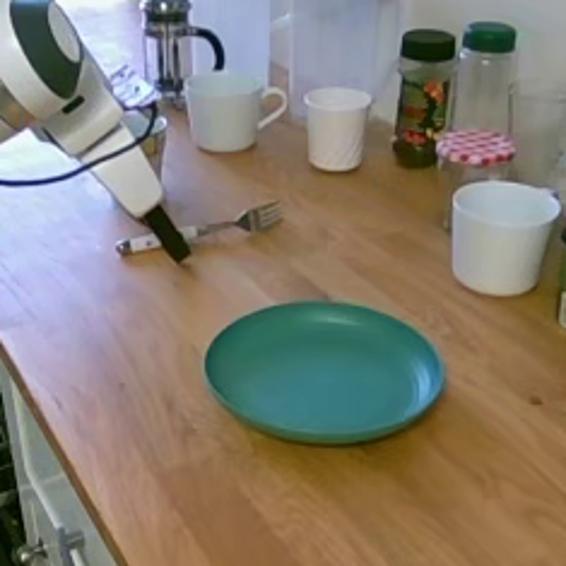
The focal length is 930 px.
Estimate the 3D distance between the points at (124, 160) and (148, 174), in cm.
2.6
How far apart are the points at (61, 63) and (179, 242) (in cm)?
25.4
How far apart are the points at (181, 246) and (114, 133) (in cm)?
15.9
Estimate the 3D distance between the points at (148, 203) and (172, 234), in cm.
8.6
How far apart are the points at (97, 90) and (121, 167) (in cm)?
7.0
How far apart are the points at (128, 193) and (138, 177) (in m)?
0.02
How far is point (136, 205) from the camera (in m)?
0.84
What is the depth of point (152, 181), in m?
0.83
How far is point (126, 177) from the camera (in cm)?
82.3
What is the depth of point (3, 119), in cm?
72.7
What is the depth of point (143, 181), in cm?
83.1
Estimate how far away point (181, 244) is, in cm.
93.9
